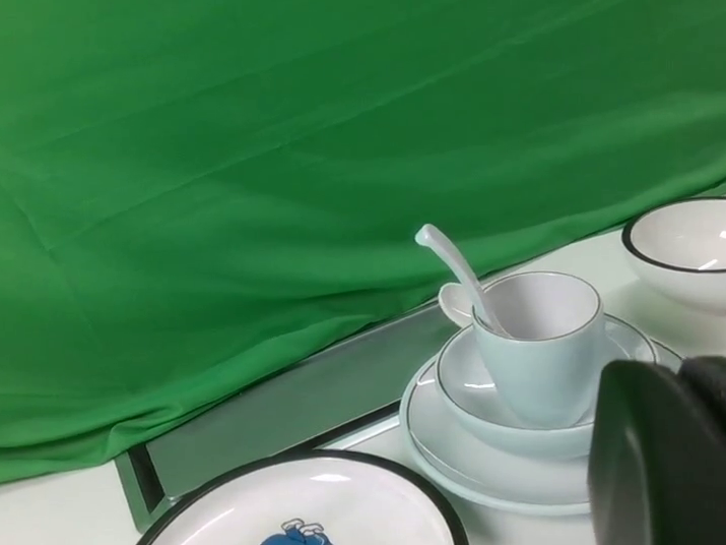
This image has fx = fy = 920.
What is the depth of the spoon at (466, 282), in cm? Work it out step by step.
True size ≈ 7.9 cm
Edges: (422, 226), (502, 326)
Size in pixels = √((502 − 422)² + (326 − 226)²) = 128 px
Depth = focal length × true size / size in pixels = 920 × 7.9 / 128 = 56.8 cm
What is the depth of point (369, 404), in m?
0.62
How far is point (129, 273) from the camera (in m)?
0.64
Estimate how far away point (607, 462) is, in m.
0.11
